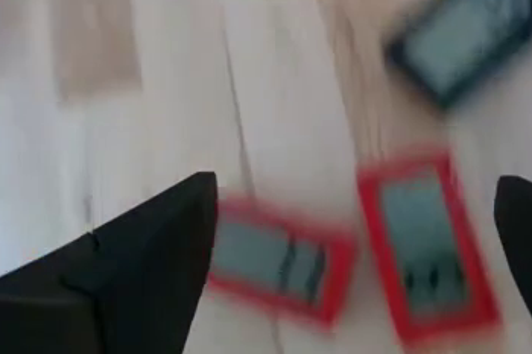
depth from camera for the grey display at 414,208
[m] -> ~0.172 metres
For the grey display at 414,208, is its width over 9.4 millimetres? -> yes
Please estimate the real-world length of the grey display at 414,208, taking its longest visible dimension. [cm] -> ~4.6 centimetres
